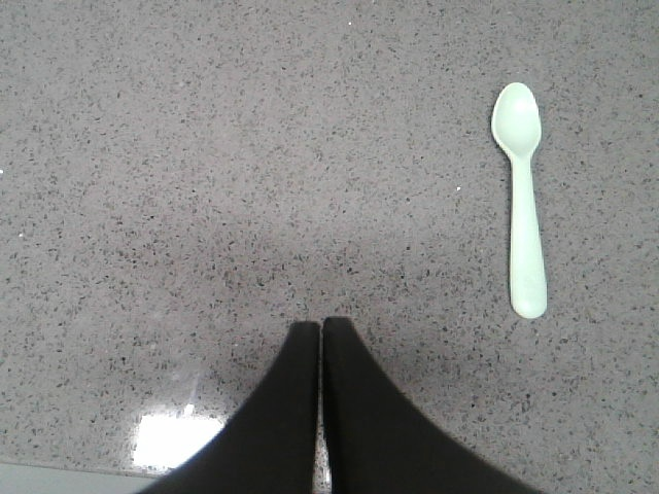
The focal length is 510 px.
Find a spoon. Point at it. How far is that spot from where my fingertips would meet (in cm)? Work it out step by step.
Where the fingertips would meet: pixel (320, 351), depth ≈ 12.0 cm
Spoon: pixel (516, 115), depth ≈ 34.7 cm
Forward = object depth - fingertip depth = 34.7 - 12.0 = 22.7 cm
Right of the fingertips ≈ 13.3 cm
Down from the fingertips ≈ -10.4 cm
Distance = √(forward² + right² + down²) = √(22.7² + 13.3² + (-10.4)²) = 28.3 cm
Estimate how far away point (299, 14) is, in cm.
37.9
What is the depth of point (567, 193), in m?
0.344
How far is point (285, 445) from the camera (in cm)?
6.9
